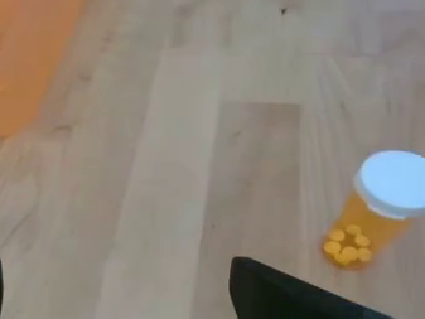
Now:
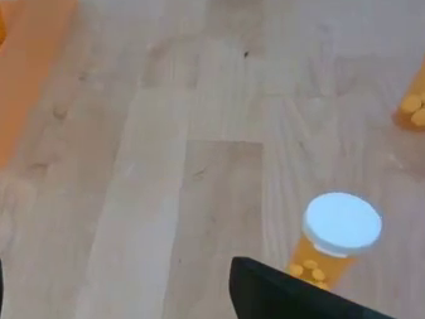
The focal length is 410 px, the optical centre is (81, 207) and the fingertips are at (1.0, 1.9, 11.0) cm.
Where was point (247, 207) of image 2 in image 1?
[285, 170]
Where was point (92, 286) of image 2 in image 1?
[121, 252]
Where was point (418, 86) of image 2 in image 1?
out of view
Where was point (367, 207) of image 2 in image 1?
out of view
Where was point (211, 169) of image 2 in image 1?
[245, 131]
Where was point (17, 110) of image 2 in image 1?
[40, 70]
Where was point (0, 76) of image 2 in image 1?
[22, 34]
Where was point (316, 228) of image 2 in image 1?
[372, 187]
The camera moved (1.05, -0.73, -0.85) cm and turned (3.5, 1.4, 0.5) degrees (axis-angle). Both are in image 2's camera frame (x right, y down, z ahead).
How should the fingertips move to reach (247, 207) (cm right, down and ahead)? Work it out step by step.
In image 1: (285, 170)
Lens distortion: small
Without the rotation = (285, 170) rotated by (-3.5, -1.4, -0.5) degrees = (272, 194)
Parallax in x = 272 - 247 = 25 px
Pixels from centre = 272 - 81 = 191 px
Depth = (focal length * move right - pixels from centre * move ahead) / parallax = (410 * 1.05 - 191 * (-0.85)) / 25 = (430.5 - (-162.35)) / 25 = 592.85 / 25 = 23.7 cm
Right of the camera = (x - centre x) * depth / focal length = (247 - 81) * 23.7 / 410 = 9.6 cm
Down from the camera = (y - centre y) * depth / focal length = (207 - 207) * 23.7 / 410 = 0.0 cm
From the fingertips = (right, down, depth) - fingertips = (9.6, 0.0, 23.7) - (1.0, 1.9, 11.0) = (8.6, -1.9, 12.7) cm
Would the fingertips close on that exact spot? no
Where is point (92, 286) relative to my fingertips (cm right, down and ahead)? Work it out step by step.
In image 1: (121, 252)
Lens distortion: small
Without the rotation = (121, 252) rotated by (-3.5, -1.4, -0.5) degrees = (112, 277)
Parallax in x = 112 - 92 = 20 px
Pixels from centre = 112 - 81 = 31 px
Depth = (focal length * move right - pixels from centre * move ahead) / parallax = (410 * 1.05 - 31 * (-0.85)) / 20 = (430.5 - (-26.35)) / 20 = 456.85 / 20 = 22.8 cm
Right of the camera = (x - centre x) * depth / focal length = (92 - 81) * 22.8 / 410 = 0.6 cm
Down from the camera = (y - centre y) * depth / focal length = (286 - 207) * 22.8 / 410 = 4.4 cm
From the fingertips = (right, down, depth) - fingertips = (0.6, 4.4, 22.8) - (1.0, 1.9, 11.0) = (-0.4, 2.5, 11.8) cm
Would the fingertips close on that exact spot? no
